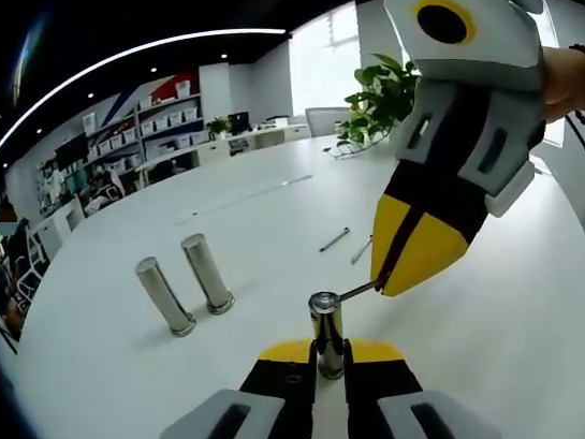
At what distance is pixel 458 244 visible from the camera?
7.6cm

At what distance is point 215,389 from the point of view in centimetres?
10.9

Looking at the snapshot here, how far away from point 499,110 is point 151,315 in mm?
294

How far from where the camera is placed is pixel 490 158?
68mm

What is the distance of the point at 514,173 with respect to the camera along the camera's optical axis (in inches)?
2.27

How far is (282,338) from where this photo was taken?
0.141 m

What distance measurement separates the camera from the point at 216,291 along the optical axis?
16.6cm

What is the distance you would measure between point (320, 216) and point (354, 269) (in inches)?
4.74

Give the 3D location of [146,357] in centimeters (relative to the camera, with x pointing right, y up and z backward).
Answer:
(-12.4, -10.5, -13.0)

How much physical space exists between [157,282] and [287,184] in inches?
14.04

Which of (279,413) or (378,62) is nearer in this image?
(279,413)

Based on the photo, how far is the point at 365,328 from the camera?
0.449 ft

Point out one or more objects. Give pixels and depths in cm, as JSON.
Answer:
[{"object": "pin", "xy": [328, 323], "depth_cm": 9.1}]

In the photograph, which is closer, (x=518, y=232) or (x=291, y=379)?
(x=291, y=379)

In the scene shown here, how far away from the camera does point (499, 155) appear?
6.4cm

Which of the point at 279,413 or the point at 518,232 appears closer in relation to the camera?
the point at 279,413

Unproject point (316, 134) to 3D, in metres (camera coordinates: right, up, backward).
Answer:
(0.154, 0.607, -1.542)

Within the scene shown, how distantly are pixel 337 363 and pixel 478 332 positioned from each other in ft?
0.348
